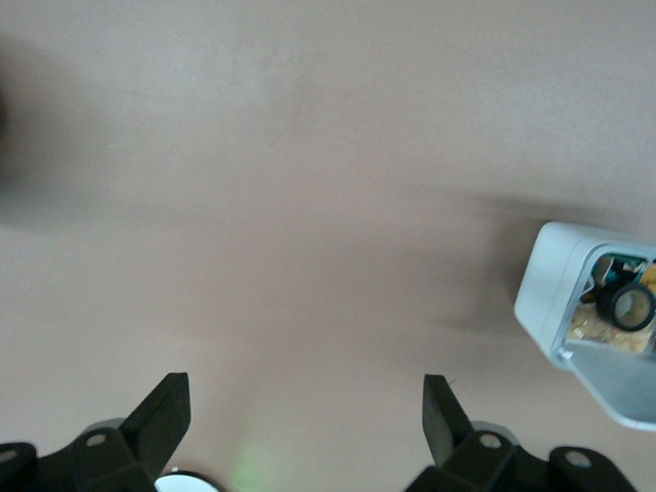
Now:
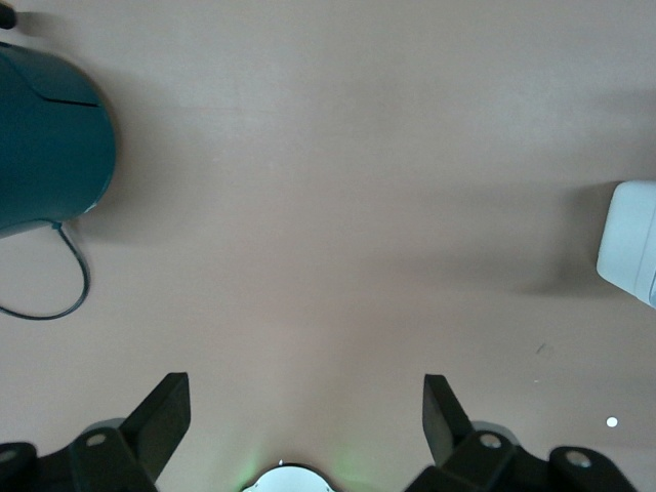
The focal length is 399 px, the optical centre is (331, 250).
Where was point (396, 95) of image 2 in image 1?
[314, 98]
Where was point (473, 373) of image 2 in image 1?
[379, 400]
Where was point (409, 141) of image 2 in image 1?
[326, 151]
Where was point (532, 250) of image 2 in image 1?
[450, 281]
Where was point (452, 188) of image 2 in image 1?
[370, 206]
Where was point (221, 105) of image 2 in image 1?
[120, 86]
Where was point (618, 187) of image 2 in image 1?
[544, 225]
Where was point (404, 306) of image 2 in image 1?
[311, 325]
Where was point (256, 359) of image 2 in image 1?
[152, 363]
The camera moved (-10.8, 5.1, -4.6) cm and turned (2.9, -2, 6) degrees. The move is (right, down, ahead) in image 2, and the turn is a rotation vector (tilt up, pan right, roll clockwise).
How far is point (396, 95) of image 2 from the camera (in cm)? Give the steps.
In image 1: (314, 98)
Lens distortion: small
With the camera's turn undone = (314, 98) rotated by (-2.9, 2, -6) degrees = (314, 123)
Parallax in x = 314 - 396 = -82 px
Pixels from centre = 314 - 331 = -17 px
Depth = (focal length * move right - pixels from centre * move ahead) / parallax = (399 * (-10.8) - (-17) * (-4.6)) / (-82) = (-4309.2 - 78.2) / (-82) = -4387.4 / (-82) = 53.5 cm
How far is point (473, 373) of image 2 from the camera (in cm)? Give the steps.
In image 1: (379, 400)
Lens distortion: small
With the camera's turn undone = (379, 400) rotated by (-2.9, 2, -6) degrees = (411, 418)
Parallax in x = 411 - 473 = -62 px
Pixels from centre = 411 - 331 = 80 px
Depth = (focal length * move right - pixels from centre * move ahead) / parallax = (399 * (-10.8) - 80 * (-4.6)) / (-62) = (-4309.2 - (-368)) / (-62) = -3941.2 / (-62) = 63.6 cm
